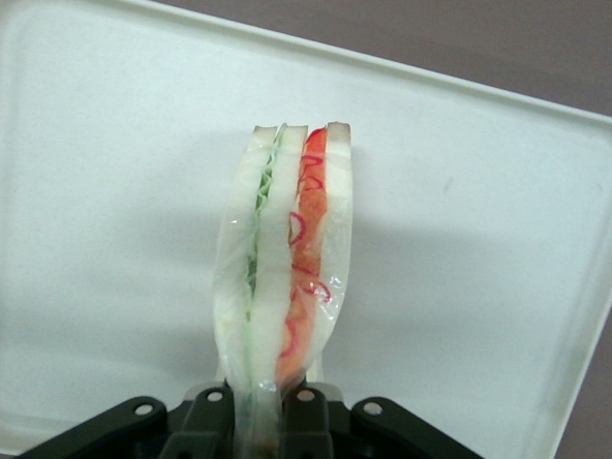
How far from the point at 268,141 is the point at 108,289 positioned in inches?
5.52

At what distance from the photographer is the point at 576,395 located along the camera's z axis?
0.888ft

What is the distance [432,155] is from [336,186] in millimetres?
107

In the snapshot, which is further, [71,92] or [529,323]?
[529,323]

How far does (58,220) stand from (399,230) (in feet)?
0.65

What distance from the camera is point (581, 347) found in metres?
0.27

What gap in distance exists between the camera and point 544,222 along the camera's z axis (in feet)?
0.81

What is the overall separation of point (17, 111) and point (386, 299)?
0.764 ft

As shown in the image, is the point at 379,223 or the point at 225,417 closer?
the point at 225,417

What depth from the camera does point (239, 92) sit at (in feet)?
0.72

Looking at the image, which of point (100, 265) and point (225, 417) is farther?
point (100, 265)

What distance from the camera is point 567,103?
9.30 inches

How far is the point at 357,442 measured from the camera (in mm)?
104

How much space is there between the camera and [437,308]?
0.25 metres

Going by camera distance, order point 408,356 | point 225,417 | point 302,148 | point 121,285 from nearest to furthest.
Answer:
point 225,417 < point 302,148 < point 121,285 < point 408,356

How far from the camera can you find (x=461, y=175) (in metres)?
0.24

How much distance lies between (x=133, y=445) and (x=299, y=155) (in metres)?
0.11

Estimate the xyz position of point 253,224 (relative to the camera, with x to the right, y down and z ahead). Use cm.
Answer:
(-1.9, -0.2, 14.2)

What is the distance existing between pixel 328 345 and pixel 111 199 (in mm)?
155

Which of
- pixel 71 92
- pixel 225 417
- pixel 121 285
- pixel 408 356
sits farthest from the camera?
pixel 408 356

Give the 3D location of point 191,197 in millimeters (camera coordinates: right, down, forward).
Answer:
(-65, -18, 228)

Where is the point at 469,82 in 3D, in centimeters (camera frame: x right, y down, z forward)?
(9.3, -8.3, 22.8)

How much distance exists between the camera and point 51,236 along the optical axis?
0.23m
